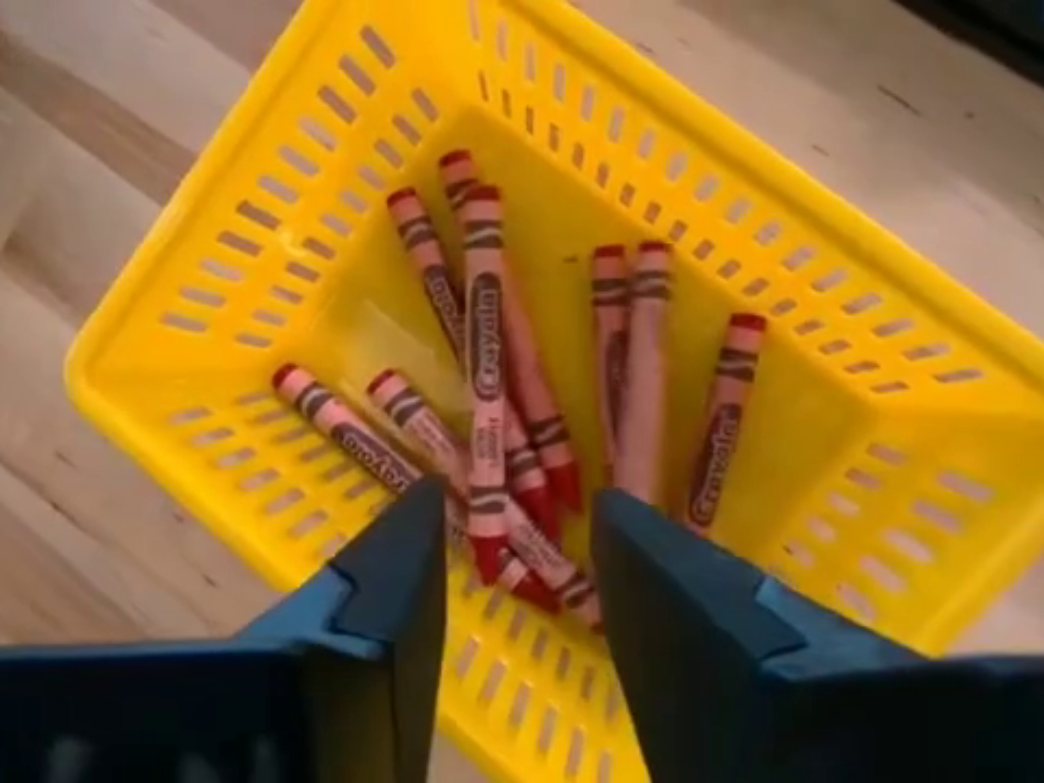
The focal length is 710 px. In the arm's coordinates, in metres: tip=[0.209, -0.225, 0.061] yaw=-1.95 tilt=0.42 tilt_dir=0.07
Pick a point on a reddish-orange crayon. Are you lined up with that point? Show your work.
Reddish-orange crayon: at (610, 259)
Where the gripper would land: (563, 474)
Offset right in the image ≈ 0.012 m
Offset up in the image ≈ 0.051 m
Image right, in the arm's axes = (cos(yaw), sin(yaw)) = (cos(-1.95), sin(-1.95)) = (-0.370, -0.929)
Image up, in the arm's axes = (-sin(yaw), cos(yaw)) = (0.929, -0.370)
Move = offset right * image right + offset up * image up = 0.012 * (-0.370, -0.929) + 0.051 * (0.929, -0.370) = (0.043, -0.030) m
Goal = tip + move = (0.209, -0.225) + (0.043, -0.030) = (0.252, -0.255) m
Length of the move = sqrt(0.043^2 + (-0.030)^2) = 0.052 m
Lined up (within 0.02 m)? 0.052 >= 0.02, so no
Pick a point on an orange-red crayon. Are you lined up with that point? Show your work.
Orange-red crayon: at (740, 351)
Where the gripper would land: (563, 474)
Offset right in the image ≈ 0.041 m
Offset up in the image ≈ 0.029 m
Image right, in the arm's axes = (cos(yaw), sin(yaw)) = (cos(-1.95), sin(-1.95)) = (-0.370, -0.929)
Image up, in the arm's axes = (-sin(yaw), cos(yaw)) = (0.929, -0.370)
Move = offset right * image right + offset up * image up = 0.041 * (-0.370, -0.929) + 0.029 * (0.929, -0.370) = (0.012, -0.049) m
Goal = tip + move = (0.209, -0.225) + (0.012, -0.049) = (0.221, -0.274) m
Length of the move = sqrt(0.012^2 + (-0.049)^2) = 0.050 m
Lined up (within 0.02 m)? 0.050 >= 0.02, so no
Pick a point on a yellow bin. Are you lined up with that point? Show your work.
Yellow bin: at (938, 438)
Where the gripper would land: (563, 474)
Offset right in the image ≈ 0.076 m
Offset up in the image ≈ 0.010 m
Image right, in the arm's axes = (cos(yaw), sin(yaw)) = (cos(-1.95), sin(-1.95)) = (-0.370, -0.929)
Image up, in the arm's axes = (-sin(yaw), cos(yaw)) = (0.929, -0.370)
Move = offset right * image right + offset up * image up = 0.076 * (-0.370, -0.929) + 0.010 * (0.929, -0.370) = (-0.019, -0.074) m
Goal = tip + move = (0.209, -0.225) + (-0.019, -0.074) = (0.190, -0.299) m
Length of the move = sqrt((-0.019)^2 + (-0.074)^2) = 0.076 m
Lined up (within 0.02 m)? 0.076 >= 0.02, so no
